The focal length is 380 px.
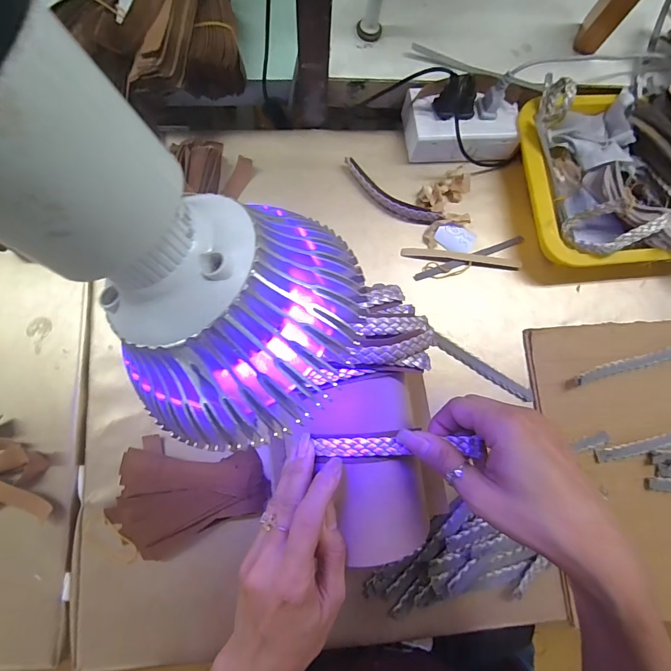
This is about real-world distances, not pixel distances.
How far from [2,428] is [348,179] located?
431 millimetres

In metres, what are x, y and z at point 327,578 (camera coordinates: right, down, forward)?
(-0.005, 0.158, 0.248)

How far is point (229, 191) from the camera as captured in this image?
42.0 cm

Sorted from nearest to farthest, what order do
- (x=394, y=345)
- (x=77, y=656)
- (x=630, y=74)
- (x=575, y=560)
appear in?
(x=575, y=560) → (x=394, y=345) → (x=77, y=656) → (x=630, y=74)

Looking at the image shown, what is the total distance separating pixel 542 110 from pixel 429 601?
1.680ft

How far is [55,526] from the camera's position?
1.161 feet

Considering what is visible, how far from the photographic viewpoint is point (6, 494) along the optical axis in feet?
1.15

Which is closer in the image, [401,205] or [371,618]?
[371,618]

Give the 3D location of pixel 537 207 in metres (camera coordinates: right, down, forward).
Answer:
(0.212, -0.134, 0.400)

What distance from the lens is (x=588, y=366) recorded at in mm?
399

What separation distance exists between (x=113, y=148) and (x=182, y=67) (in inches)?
14.88

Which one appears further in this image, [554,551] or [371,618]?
[371,618]

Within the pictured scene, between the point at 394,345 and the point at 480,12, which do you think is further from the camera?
the point at 480,12

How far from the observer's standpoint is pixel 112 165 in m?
0.07

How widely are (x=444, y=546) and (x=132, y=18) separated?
21.67 inches

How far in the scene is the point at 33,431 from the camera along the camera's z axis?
372 millimetres

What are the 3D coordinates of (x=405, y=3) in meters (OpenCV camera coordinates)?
(0.080, -0.383, 0.440)

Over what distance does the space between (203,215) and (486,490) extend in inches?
8.62

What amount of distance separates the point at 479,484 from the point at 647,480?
0.27 metres

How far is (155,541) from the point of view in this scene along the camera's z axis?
1.117 feet

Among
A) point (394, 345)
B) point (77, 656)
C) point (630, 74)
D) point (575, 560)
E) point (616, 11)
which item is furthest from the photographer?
point (630, 74)

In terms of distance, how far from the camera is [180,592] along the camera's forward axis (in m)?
0.34

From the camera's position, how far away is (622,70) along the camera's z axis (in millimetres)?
438
